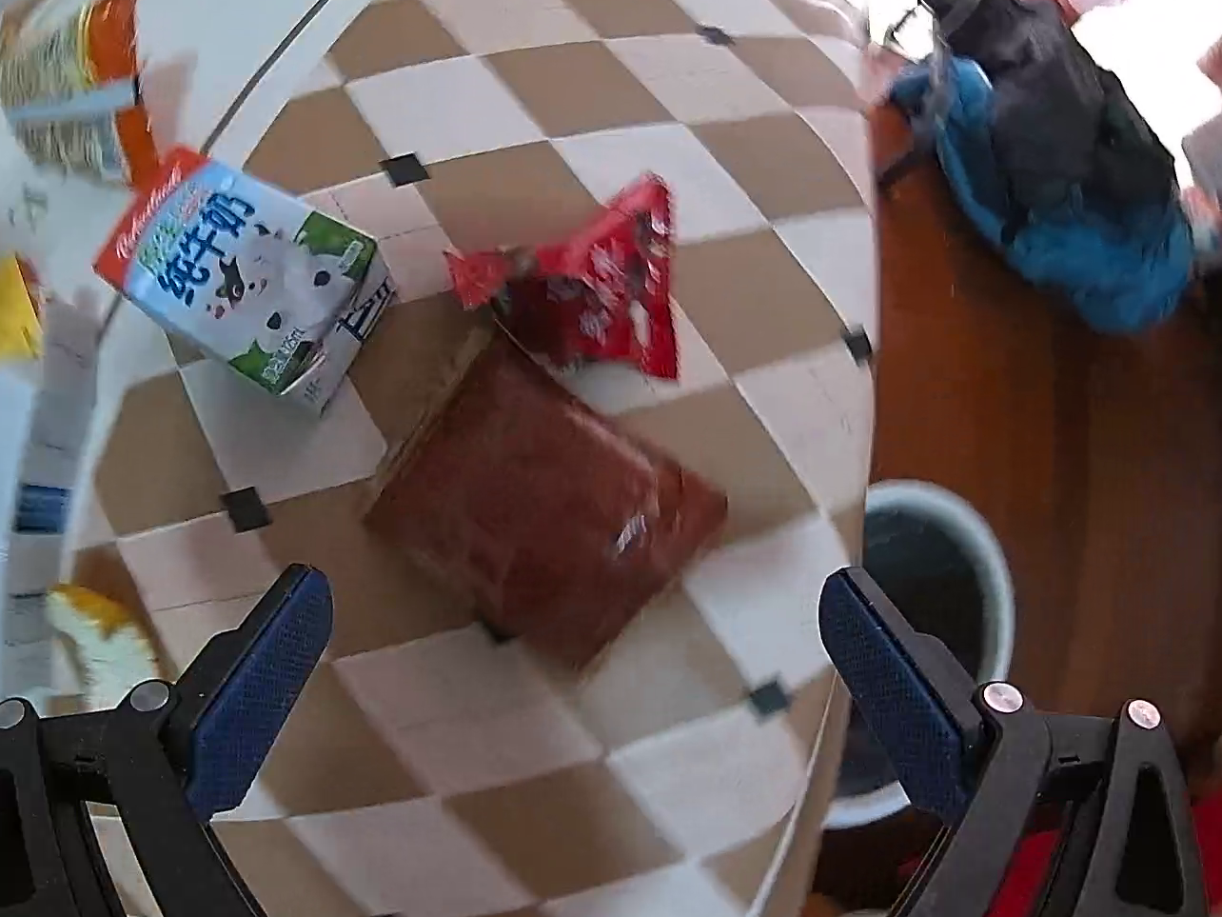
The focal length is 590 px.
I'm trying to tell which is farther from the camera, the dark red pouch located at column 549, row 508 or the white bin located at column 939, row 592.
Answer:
Probably the white bin.
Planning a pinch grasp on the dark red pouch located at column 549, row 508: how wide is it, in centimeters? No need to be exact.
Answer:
That'd be about 8 centimeters.
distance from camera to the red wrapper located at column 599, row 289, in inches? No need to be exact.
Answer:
The camera is 6 inches from the red wrapper located at column 599, row 289.
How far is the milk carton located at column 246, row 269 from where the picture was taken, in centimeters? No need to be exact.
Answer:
It's about 14 centimeters away.
